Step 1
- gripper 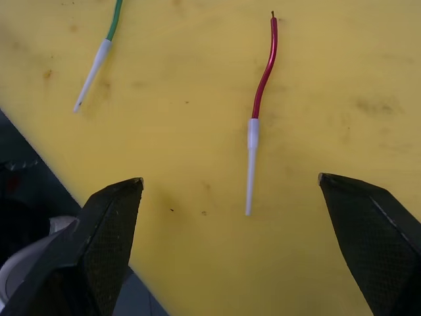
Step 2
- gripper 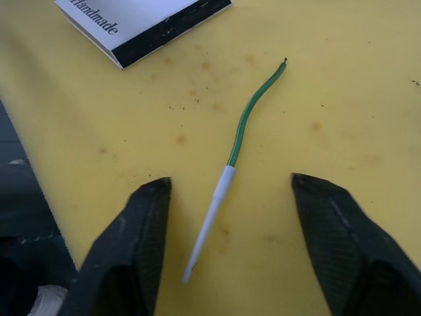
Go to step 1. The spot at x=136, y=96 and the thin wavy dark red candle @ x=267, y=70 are 0.067 m apart.
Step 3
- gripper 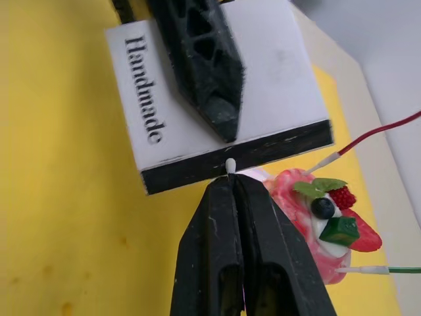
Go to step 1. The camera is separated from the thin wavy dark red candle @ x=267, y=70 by 0.126 m.
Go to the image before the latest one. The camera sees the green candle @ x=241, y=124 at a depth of 0.117 m.
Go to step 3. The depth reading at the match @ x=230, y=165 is 0.107 m.
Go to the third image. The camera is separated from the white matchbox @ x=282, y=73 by 0.110 m.
